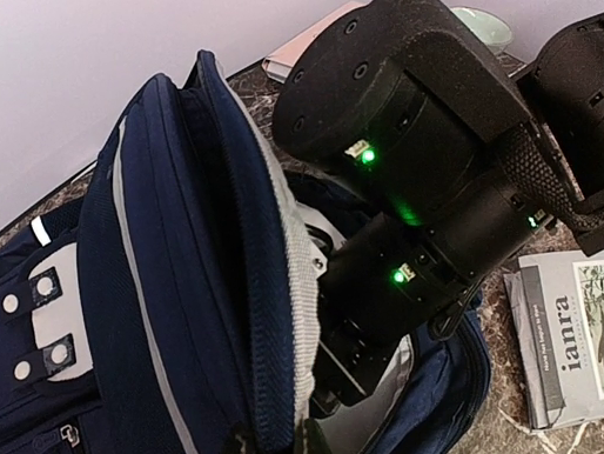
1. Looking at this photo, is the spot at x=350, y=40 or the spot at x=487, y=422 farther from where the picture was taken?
The spot at x=487, y=422 is farther.
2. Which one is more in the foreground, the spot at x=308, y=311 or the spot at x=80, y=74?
the spot at x=308, y=311
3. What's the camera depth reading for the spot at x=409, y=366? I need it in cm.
It's 27.0 cm away.
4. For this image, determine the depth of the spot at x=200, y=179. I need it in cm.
The camera is 13.2 cm from the spot at x=200, y=179.
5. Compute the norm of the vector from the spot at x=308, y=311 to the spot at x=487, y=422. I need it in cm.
That's roughly 28.7 cm.
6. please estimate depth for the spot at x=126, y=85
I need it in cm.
Around 47.8 cm.
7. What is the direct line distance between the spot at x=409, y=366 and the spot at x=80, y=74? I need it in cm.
Looks like 47.7 cm.
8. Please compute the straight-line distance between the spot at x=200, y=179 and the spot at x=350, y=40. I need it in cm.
6.7 cm
